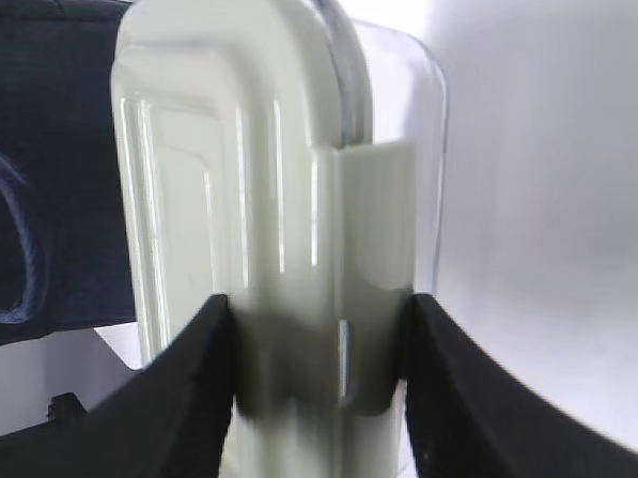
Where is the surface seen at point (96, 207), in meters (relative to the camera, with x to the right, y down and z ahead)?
(-0.139, -0.020, 0.331)

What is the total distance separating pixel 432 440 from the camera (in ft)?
0.304

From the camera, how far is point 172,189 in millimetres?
128

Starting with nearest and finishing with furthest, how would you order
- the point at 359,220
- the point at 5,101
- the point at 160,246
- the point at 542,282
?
1. the point at 359,220
2. the point at 160,246
3. the point at 542,282
4. the point at 5,101

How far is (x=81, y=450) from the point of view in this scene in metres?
0.065

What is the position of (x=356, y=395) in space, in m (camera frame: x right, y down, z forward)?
(0.007, 0.029, 0.100)

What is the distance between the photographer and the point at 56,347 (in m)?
0.925

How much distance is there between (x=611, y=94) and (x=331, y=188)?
12.2 centimetres

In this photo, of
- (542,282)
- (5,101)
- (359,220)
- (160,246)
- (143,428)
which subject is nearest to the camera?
(143,428)

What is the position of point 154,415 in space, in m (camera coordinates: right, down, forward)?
(-0.023, 0.024, 0.073)

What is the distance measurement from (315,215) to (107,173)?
0.899 ft

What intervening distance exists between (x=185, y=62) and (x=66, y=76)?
0.771 ft

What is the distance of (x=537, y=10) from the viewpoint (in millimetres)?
174

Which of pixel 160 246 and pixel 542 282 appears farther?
pixel 542 282

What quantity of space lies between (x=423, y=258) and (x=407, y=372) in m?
0.113

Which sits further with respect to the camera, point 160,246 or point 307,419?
point 160,246

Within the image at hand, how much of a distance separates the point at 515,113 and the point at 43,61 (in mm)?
256

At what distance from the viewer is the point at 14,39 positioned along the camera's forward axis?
0.286m

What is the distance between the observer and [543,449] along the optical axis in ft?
0.213

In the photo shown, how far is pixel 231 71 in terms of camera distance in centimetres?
9.4

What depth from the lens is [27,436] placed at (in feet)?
1.935

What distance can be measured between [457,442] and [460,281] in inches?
5.73

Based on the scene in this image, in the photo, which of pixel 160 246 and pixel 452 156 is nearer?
pixel 160 246
